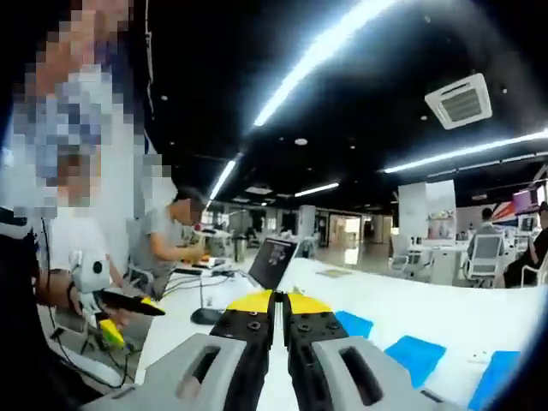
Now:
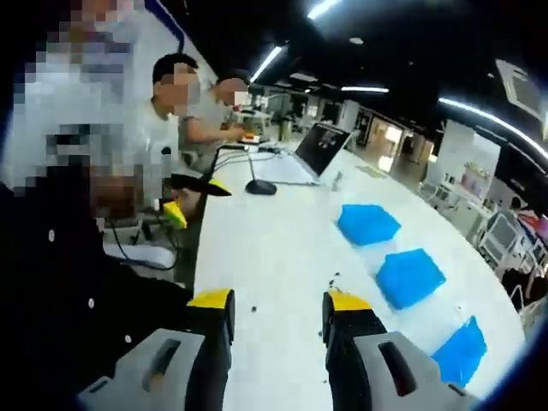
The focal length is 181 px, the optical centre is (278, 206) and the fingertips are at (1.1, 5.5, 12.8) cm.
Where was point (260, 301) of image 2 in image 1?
out of view
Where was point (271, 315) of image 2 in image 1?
out of view
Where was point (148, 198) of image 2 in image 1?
[85, 312]
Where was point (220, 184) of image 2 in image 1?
[152, 303]
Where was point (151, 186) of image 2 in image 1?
[83, 299]
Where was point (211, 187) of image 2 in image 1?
[145, 306]
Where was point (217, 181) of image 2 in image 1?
[154, 303]
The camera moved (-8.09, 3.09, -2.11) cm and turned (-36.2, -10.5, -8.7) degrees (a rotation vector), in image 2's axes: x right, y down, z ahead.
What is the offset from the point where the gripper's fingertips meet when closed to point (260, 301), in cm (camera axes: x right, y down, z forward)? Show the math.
Same point in image 1: out of view, so can't triangulate
Estimated depth ~ 26.1 cm
Right of the camera ~ -2.9 cm
Down from the camera ~ 15.2 cm
Offset = (right, down, depth) - fingertips = (-2.9, 15.2, 26.1) - (1.1, 5.5, 12.8) = (-4.0, 9.7, 13.3) cm
Between the fingers? no
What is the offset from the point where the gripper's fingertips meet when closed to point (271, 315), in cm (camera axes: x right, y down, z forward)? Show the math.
Same point in image 1: out of view, so can't triangulate
Estimated depth ~ 24.2 cm
Right of the camera ~ -1.0 cm
Down from the camera ~ 16.7 cm
Offset = (right, down, depth) - fingertips = (-1.0, 16.7, 24.2) - (1.1, 5.5, 12.8) = (-2.1, 11.2, 11.4) cm
Between the fingers? no
